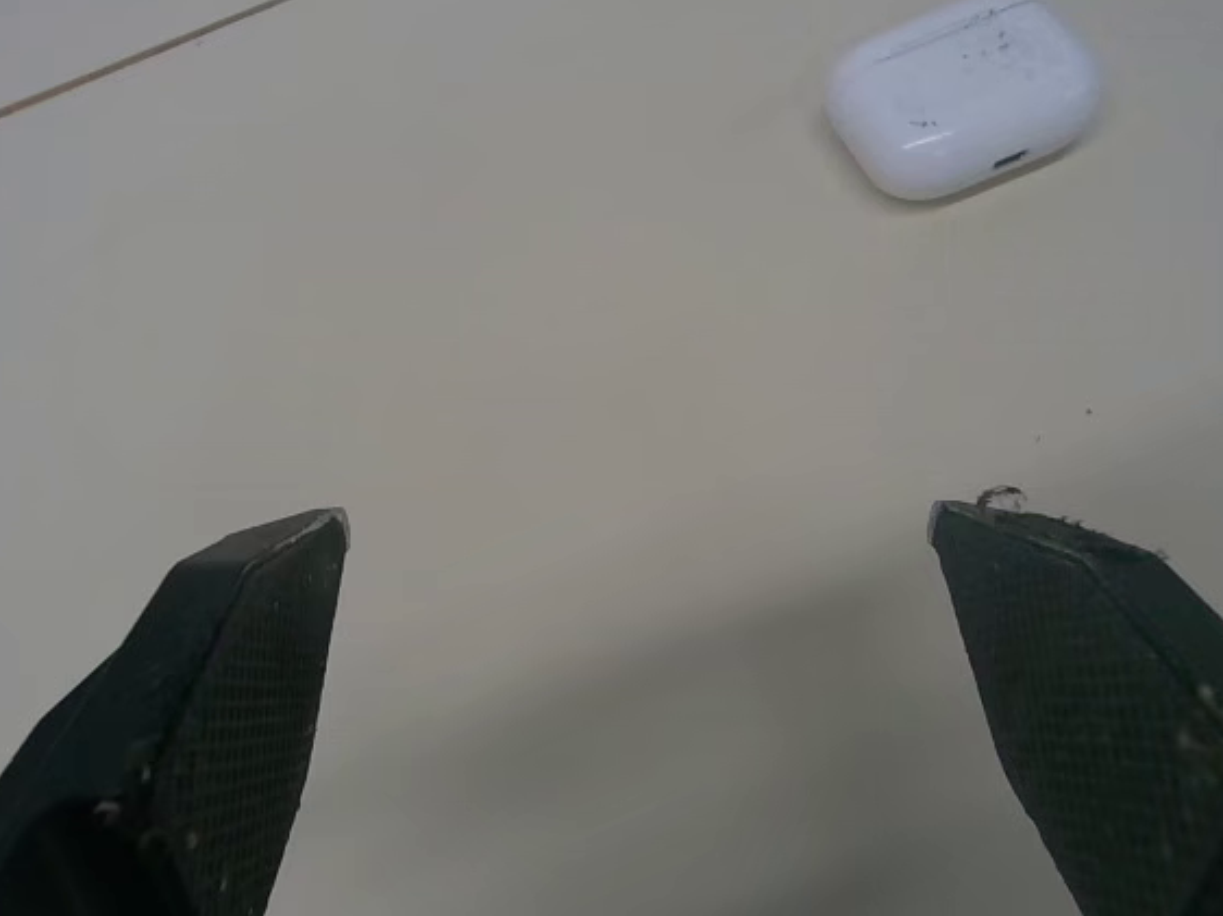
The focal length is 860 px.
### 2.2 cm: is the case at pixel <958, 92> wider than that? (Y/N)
Y

